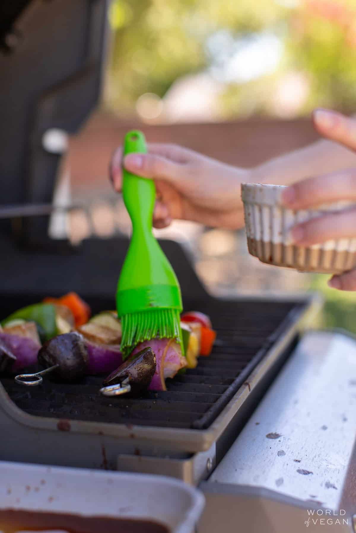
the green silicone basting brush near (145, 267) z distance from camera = 27 inches
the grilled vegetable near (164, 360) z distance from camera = 26 inches
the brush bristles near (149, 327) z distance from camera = 27 inches
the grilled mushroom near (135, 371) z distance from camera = 24 inches
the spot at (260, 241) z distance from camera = 23 inches
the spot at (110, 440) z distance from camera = 22 inches
